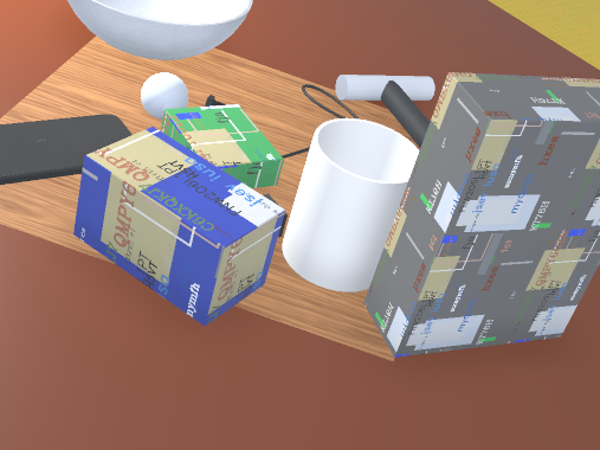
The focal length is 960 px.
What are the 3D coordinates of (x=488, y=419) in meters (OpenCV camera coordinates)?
(0.135, 0.140, 0.685)

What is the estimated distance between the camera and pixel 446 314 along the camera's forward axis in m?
0.703

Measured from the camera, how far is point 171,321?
0.691m

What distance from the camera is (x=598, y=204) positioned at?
68.4cm

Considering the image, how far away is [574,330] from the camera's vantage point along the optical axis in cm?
79.2

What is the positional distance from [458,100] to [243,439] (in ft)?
0.854

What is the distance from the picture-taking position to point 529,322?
749mm

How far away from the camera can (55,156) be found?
0.799 metres

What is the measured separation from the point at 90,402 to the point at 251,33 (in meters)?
0.577

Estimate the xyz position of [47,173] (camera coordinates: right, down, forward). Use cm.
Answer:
(-20.0, -4.1, 78.3)

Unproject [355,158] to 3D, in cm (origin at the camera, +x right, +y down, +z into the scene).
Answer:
(4.6, -5.5, 78.7)

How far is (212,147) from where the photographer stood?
0.827 meters

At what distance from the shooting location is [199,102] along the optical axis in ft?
3.083

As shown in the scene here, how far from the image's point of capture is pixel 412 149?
75.4 centimetres

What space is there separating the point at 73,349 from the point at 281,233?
21.3cm
